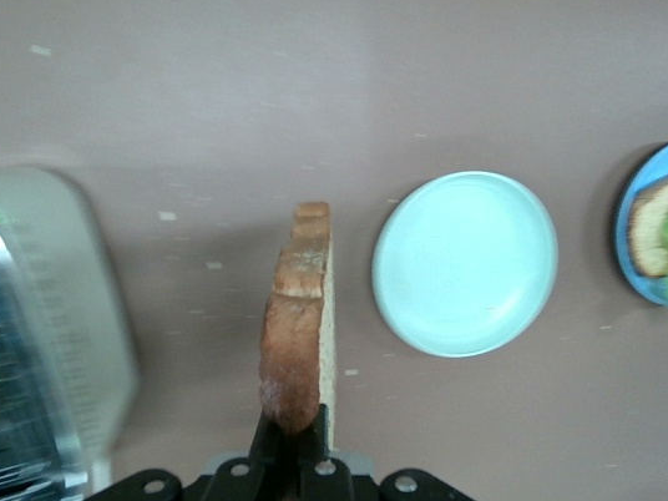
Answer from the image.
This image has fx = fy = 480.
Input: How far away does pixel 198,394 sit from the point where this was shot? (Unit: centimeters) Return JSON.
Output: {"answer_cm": 50.5}
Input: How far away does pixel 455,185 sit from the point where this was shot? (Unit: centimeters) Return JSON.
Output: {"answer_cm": 50.3}
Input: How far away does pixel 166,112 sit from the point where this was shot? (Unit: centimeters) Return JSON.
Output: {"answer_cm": 44.7}
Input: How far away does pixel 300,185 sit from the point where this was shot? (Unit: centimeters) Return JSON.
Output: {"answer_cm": 48.4}
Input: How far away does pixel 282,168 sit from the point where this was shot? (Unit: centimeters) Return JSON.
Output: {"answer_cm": 47.7}
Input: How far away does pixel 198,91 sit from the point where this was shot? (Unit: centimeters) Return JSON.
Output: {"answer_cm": 45.0}
